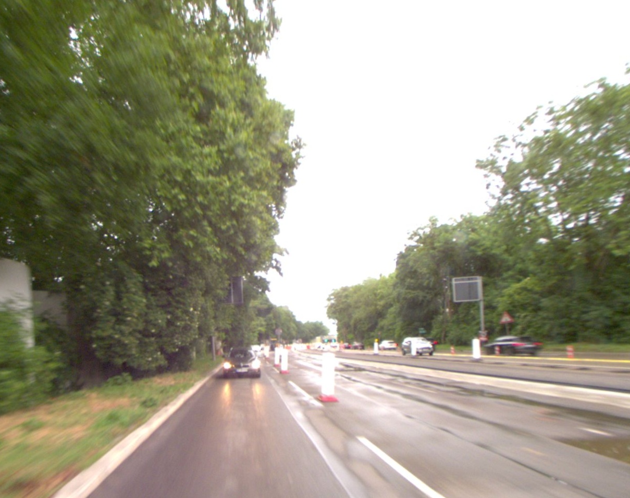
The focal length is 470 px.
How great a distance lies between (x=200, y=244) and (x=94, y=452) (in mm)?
12567

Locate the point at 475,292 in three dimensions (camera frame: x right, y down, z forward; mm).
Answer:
(15470, 4673, 50681)

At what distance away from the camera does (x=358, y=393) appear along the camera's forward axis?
1520 centimetres

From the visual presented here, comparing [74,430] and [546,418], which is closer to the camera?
[74,430]

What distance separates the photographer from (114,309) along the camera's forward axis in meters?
17.4

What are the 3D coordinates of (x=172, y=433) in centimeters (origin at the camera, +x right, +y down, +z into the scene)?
(-276, 350, 838)

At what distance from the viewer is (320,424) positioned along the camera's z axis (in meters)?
9.63

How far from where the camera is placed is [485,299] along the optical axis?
54.5 meters

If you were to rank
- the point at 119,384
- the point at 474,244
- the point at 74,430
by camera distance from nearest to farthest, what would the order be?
1. the point at 74,430
2. the point at 119,384
3. the point at 474,244

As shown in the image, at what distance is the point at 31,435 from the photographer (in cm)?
704

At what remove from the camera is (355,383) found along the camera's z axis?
19.0 m

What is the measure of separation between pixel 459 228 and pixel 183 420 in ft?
168

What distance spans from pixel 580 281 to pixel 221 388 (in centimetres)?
3128

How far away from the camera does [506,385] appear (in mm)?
16405

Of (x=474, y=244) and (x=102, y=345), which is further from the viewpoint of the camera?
(x=474, y=244)

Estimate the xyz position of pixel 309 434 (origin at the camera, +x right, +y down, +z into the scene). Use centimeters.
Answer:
(-12, 354, 878)

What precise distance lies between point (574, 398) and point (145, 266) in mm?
15594

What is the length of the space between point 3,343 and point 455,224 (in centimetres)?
5566

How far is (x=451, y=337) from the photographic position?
58797mm

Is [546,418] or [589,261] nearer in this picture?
[546,418]

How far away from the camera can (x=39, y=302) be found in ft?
60.8

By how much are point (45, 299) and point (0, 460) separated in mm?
15388

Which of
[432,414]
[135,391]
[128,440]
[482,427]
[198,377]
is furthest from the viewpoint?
[198,377]
